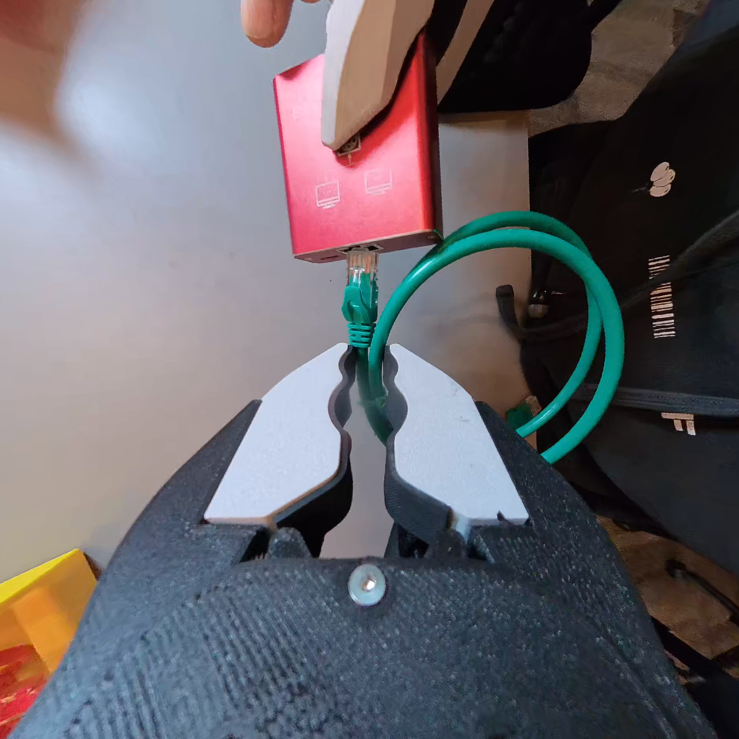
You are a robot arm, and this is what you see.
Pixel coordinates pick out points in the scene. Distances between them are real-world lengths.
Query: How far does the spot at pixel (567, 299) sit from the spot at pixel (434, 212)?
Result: My estimate is 15.6 centimetres.
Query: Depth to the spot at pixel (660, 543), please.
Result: I'd estimate 132.5 centimetres.
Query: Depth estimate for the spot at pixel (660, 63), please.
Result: Close to 121.0 centimetres.
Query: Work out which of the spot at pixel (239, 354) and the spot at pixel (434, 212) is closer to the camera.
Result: The spot at pixel (434, 212) is the nearer one.
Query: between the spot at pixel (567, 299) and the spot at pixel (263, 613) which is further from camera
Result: The spot at pixel (567, 299) sits farther back.
